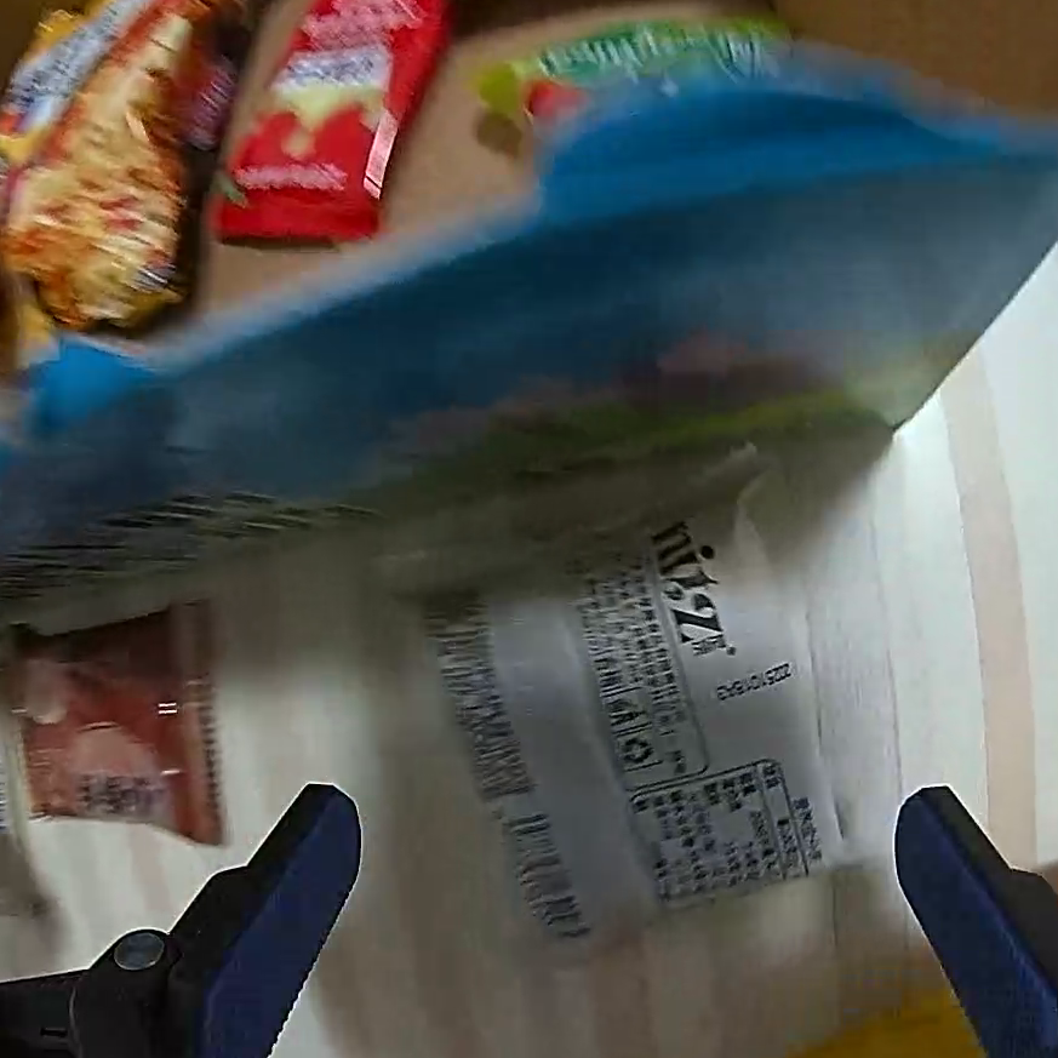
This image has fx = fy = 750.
Starting your eye at the red packet at <310, 169> in the image and moving it to the white packet at <633, 705>, does your gaze move left or right?
[A] right
[B] left
A
In the horizontal range covered by the red packet at <310, 169> and the white packet at <633, 705>, is the red packet at <310, 169> at the right or left end?
[A] left
[B] right
A
